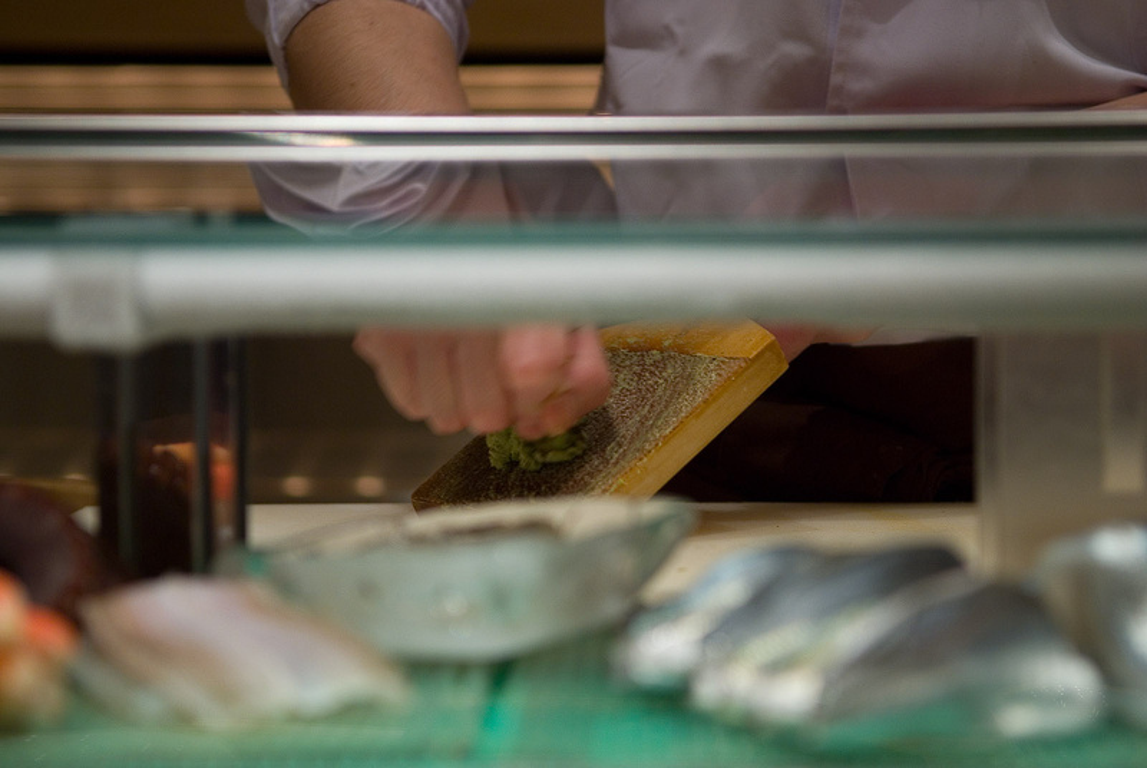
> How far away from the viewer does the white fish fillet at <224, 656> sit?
around 45.9 cm
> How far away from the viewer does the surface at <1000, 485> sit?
around 48.9 cm
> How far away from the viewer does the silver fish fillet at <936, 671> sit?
around 43.7 cm
